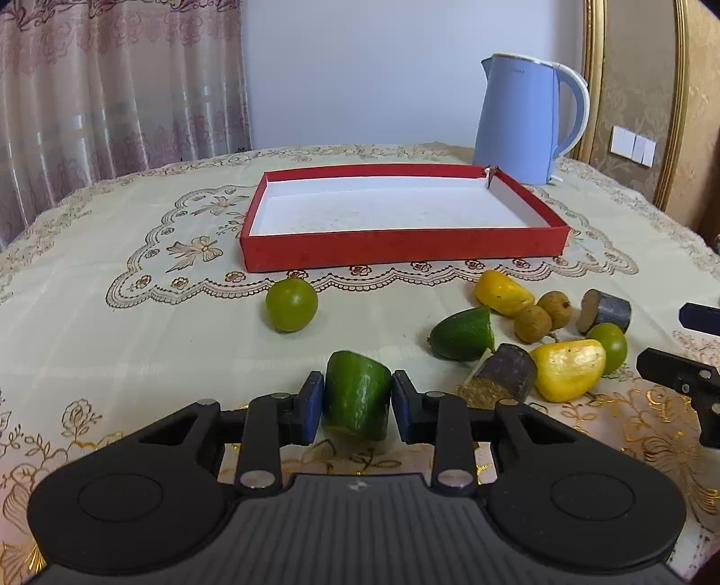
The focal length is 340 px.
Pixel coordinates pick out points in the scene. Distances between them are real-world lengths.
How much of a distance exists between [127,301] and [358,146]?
554 millimetres

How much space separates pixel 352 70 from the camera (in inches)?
41.13

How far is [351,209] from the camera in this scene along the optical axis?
1.224 ft

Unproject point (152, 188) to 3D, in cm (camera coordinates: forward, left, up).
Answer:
(47.8, 35.1, 18.9)

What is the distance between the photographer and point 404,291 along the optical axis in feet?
0.85

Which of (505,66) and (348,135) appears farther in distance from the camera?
(348,135)

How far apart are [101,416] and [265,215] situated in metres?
0.27

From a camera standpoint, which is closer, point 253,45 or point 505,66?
point 505,66

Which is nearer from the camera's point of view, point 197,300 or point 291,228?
point 197,300

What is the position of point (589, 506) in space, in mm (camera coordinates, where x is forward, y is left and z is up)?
(43, -44, -39)

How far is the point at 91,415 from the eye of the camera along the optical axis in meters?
0.15

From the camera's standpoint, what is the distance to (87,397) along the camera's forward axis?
162mm

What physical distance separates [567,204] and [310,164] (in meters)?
0.42

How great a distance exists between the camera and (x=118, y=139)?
0.75 metres

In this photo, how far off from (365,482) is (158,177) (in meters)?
0.66

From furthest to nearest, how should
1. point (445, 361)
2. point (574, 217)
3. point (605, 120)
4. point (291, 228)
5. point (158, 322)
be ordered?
point (605, 120)
point (574, 217)
point (291, 228)
point (158, 322)
point (445, 361)

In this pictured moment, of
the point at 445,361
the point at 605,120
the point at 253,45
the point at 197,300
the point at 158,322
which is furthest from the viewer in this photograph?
the point at 253,45

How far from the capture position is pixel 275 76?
109.4cm

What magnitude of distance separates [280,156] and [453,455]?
1.988ft

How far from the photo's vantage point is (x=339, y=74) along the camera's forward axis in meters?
1.06

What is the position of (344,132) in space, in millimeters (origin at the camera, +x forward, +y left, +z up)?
(1204, 48, 649)

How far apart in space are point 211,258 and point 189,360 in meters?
0.13

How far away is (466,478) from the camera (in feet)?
0.20
